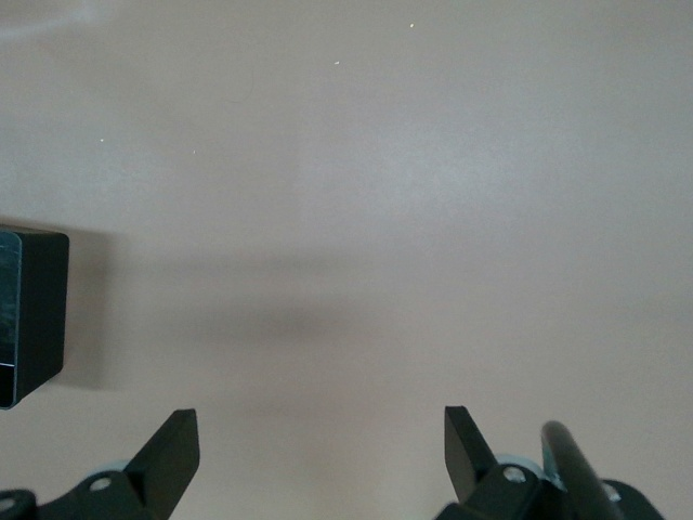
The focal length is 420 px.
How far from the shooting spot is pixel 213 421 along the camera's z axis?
659 millimetres

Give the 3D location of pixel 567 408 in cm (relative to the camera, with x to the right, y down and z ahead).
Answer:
(33.2, 22.3, 63.1)

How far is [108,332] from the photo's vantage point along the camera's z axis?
0.648 m

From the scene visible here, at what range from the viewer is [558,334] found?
2.023 feet

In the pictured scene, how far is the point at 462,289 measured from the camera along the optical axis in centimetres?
61.5

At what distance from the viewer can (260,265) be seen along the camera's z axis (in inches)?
24.55

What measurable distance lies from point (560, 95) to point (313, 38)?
1.150 feet

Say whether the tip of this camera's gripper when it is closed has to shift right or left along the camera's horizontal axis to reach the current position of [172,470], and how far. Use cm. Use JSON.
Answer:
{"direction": "left", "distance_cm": 4.4}

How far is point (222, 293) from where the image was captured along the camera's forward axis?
632mm

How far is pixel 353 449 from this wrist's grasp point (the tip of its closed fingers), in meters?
0.544

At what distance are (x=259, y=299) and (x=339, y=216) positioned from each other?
174 mm

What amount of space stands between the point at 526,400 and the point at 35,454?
2.598 ft

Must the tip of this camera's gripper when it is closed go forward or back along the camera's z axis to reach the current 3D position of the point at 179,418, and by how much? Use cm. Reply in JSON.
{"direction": "back", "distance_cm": 2.3}

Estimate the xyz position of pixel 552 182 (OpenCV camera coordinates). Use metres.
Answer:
(0.288, -0.112, 0.589)

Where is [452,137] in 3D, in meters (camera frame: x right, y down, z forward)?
(0.144, -0.175, 0.587)

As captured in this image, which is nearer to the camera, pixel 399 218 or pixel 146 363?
pixel 399 218

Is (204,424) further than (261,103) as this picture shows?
Yes

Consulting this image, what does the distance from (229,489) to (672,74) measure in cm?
89.4

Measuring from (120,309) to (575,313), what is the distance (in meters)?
0.686

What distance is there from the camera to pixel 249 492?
671 millimetres

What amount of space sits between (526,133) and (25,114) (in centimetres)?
72.5

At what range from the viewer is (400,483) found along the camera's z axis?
2.163ft

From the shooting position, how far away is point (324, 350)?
0.636m

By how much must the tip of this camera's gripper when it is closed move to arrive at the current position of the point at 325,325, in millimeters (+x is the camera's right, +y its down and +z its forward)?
(-25, 36, 467)

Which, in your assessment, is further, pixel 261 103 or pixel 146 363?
pixel 146 363
